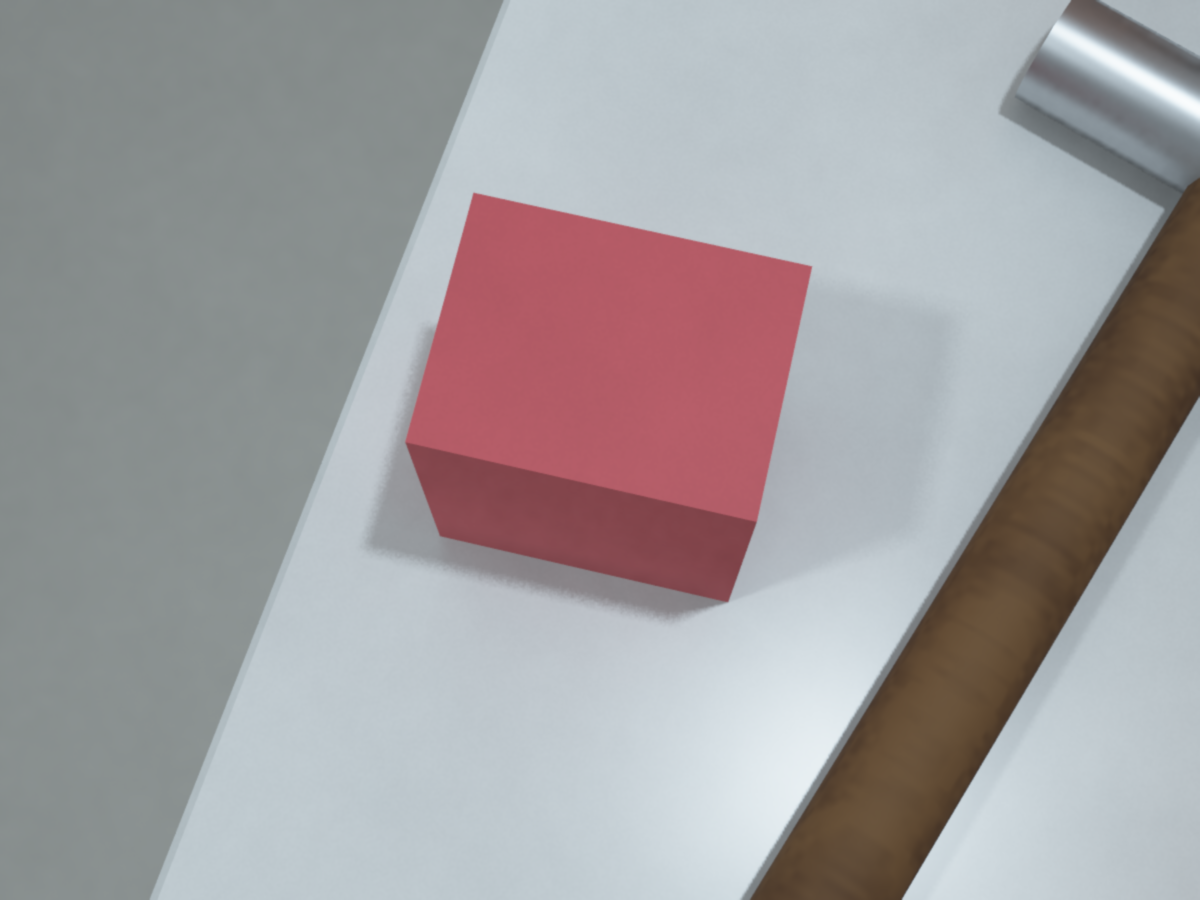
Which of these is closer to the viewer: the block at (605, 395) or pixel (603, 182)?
the block at (605, 395)

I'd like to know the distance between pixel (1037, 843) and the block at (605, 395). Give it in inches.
5.4 in

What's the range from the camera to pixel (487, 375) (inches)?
12.8 in

